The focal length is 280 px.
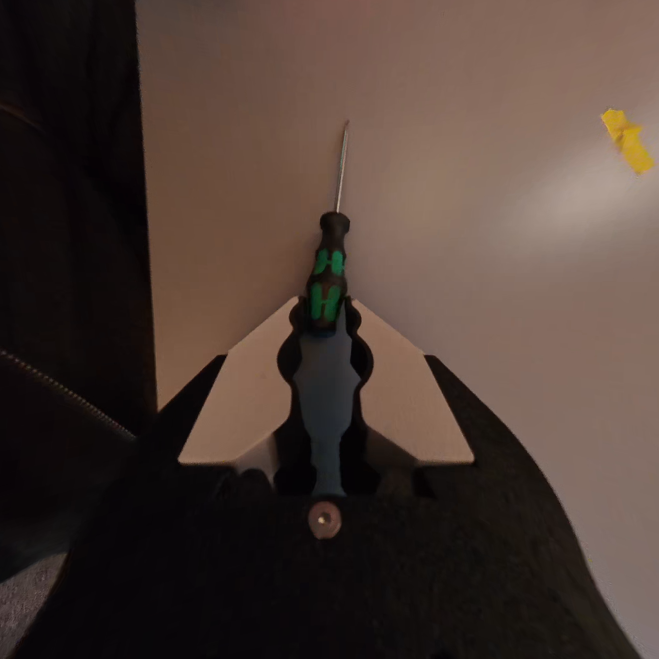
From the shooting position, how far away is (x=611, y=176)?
0.697 feet

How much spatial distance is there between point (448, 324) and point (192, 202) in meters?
0.163

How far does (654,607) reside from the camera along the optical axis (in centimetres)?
15.7

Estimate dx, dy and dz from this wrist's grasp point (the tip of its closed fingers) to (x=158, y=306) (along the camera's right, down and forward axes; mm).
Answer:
(-86, 3, -12)

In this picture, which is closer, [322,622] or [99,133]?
[322,622]

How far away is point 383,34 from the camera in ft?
0.642

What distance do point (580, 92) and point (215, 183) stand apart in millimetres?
294

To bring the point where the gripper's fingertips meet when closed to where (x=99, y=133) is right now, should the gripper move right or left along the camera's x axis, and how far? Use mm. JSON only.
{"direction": "left", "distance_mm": 175}

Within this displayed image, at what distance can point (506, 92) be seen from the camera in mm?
208

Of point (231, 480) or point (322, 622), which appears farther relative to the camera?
point (231, 480)

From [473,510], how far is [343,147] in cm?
19.3

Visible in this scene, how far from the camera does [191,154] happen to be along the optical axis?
0.514 ft

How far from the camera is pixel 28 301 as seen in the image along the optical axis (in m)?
0.155

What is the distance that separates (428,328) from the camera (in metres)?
0.165

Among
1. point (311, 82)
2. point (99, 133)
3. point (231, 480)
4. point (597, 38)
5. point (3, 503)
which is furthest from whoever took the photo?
point (597, 38)

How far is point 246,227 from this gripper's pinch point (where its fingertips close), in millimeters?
63

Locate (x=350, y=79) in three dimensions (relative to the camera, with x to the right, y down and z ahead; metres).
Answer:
(0.014, -0.168, 0.185)

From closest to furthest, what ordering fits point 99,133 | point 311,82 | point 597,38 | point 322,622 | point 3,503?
point 322,622
point 3,503
point 311,82
point 99,133
point 597,38

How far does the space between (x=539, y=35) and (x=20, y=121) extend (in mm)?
383

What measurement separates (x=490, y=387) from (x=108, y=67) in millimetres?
349

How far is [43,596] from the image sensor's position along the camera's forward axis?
0.671 metres

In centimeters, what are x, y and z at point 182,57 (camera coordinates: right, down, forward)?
(-8.8, -16.3, 16.6)

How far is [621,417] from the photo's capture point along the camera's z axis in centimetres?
17.7

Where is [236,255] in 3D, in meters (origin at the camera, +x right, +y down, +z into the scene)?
(-0.051, -0.041, 0.152)

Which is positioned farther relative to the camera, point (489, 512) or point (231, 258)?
point (231, 258)

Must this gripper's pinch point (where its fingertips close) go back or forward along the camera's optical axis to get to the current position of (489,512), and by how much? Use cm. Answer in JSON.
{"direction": "back", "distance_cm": 9.8}

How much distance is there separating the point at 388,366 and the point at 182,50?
223 millimetres
